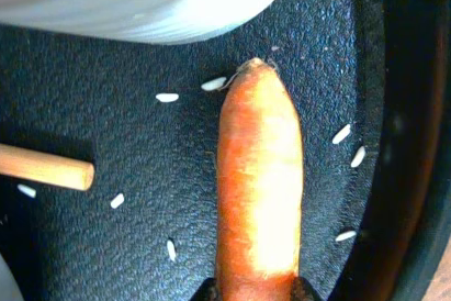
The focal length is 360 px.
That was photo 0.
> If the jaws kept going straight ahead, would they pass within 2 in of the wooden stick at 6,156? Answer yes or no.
no
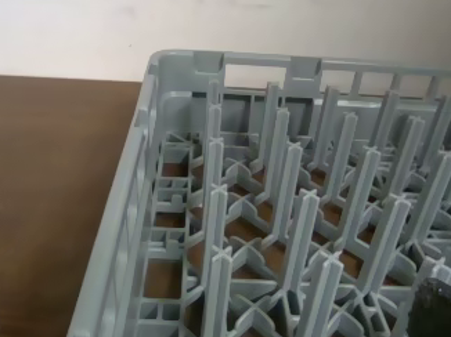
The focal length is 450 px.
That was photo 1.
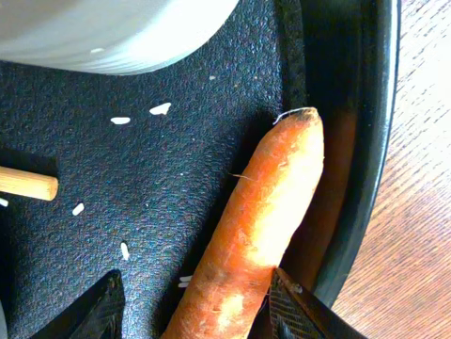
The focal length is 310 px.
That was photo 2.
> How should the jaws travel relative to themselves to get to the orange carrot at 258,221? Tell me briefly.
Should be 0.7 in right, 0.8 in up and 0.1 in forward.
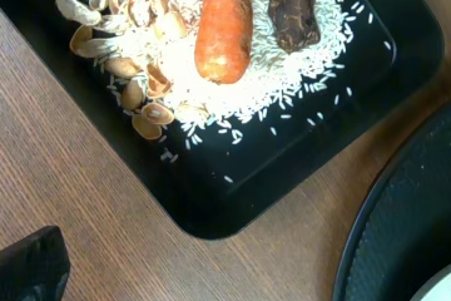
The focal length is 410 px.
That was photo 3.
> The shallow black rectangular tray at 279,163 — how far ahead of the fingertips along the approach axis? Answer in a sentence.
The shallow black rectangular tray at 279,163 is 5.8 in ahead.
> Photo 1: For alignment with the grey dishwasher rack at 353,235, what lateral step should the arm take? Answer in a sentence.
My estimate is 4.6 in right.
